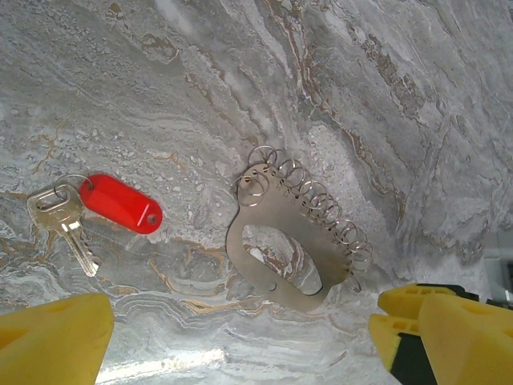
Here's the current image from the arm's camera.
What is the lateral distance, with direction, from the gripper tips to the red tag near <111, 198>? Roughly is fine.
Left 9 cm.
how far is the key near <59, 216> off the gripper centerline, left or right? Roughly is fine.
Left 11 cm.
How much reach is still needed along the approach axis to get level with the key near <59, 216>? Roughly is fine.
7 cm.
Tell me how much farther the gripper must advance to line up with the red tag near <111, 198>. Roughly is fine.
9 cm.
